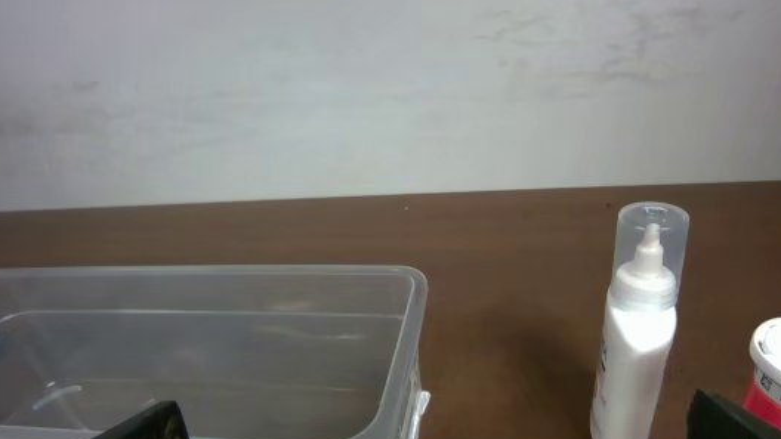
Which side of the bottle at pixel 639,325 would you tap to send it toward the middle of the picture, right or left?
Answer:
Right
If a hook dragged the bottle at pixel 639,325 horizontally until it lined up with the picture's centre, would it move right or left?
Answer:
Left
